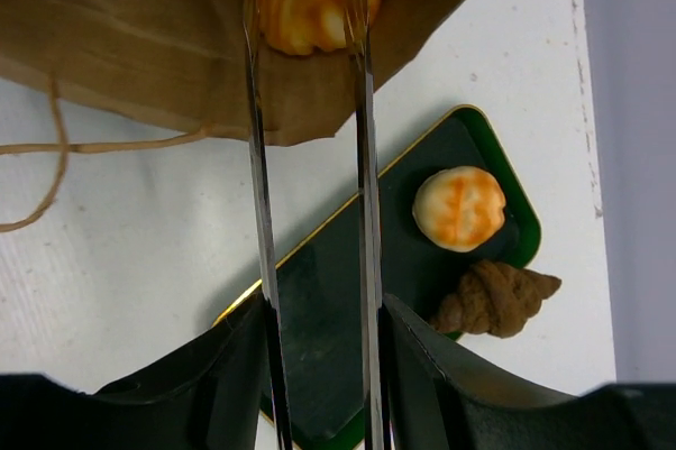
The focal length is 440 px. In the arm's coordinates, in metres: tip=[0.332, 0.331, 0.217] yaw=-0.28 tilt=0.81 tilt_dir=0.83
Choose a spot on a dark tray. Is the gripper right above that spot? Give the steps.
Dark tray: at (318, 275)
Going straight down, the gripper lands at: (209, 208)
Gap right in the picture ~ 0.087 m
Gap up in the picture ~ -0.062 m
Picture right, in the arm's axes = (cos(yaw), sin(yaw)) = (cos(-0.28), sin(-0.28)) = (0.961, -0.276)
Picture up, in the arm's axes = (-sin(yaw), cos(yaw)) = (0.276, 0.961)
Move = gap right * picture right + gap up * picture up = 0.087 * (0.961, -0.276) + (-0.062) * (0.276, 0.961) = (0.066, -0.084) m
Target = tip + move = (0.332, 0.331) + (0.066, -0.084) = (0.398, 0.247) m
Length of the move = sqrt(0.066**2 + (-0.084)**2) = 0.107 m
Lined up (within 0.02 m)? 0.107 >= 0.02, so no
